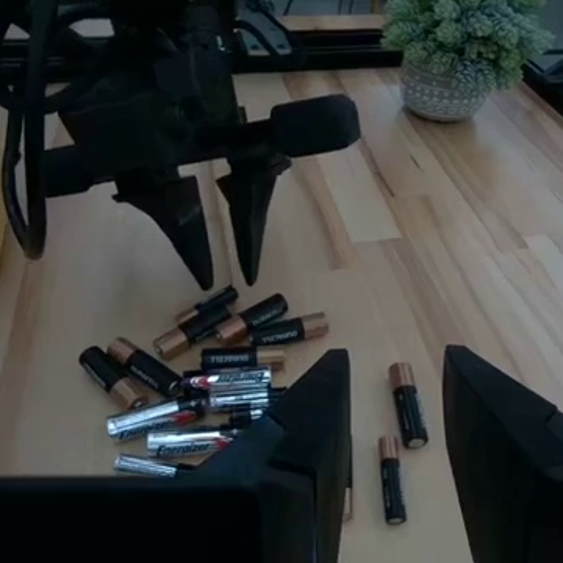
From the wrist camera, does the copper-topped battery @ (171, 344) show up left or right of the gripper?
left

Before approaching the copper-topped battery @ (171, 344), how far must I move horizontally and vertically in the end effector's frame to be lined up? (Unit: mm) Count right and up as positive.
(-110, -84)

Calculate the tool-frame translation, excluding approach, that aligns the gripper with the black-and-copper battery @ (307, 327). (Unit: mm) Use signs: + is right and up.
(-30, -81)

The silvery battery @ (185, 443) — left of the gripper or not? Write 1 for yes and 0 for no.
1

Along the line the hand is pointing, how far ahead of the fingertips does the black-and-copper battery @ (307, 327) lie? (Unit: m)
0.19

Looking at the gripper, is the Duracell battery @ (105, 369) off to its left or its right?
left

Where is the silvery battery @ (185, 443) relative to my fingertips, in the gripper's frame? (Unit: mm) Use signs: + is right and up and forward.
(-88, -111, 118)

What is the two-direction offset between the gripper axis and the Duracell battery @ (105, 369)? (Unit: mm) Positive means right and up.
(-140, -88)

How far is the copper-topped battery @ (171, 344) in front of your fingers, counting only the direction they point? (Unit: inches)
7

